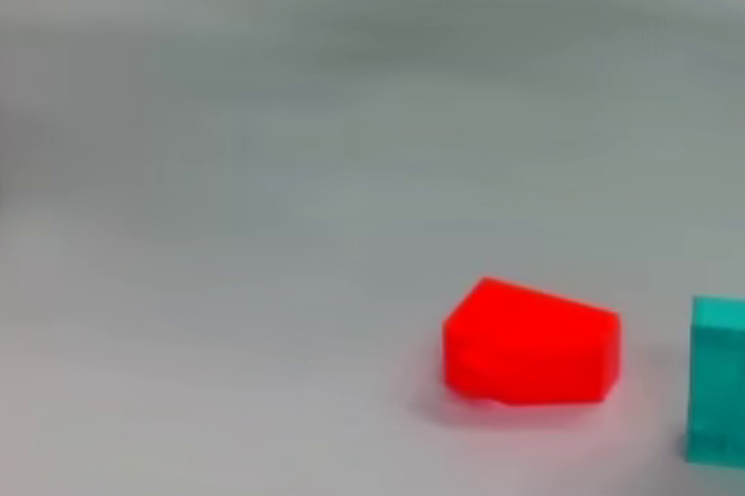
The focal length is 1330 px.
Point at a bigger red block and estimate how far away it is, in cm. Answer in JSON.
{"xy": [517, 343], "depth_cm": 27.0}
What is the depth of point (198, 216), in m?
0.348
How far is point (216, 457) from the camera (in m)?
0.264
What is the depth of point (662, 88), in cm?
40.0
